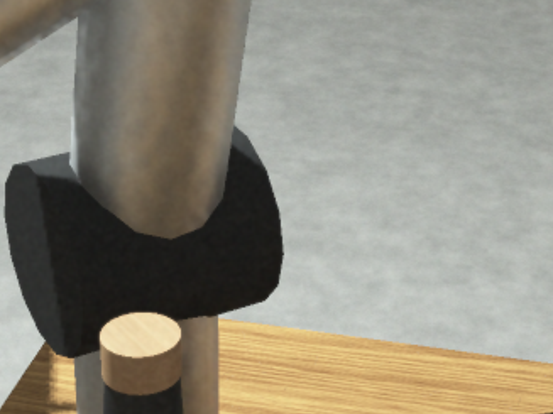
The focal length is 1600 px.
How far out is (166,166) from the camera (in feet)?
2.249

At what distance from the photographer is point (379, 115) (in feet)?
9.569

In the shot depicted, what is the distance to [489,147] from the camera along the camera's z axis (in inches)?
110.61

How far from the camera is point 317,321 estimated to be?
2.319 meters

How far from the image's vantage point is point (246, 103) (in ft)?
9.686
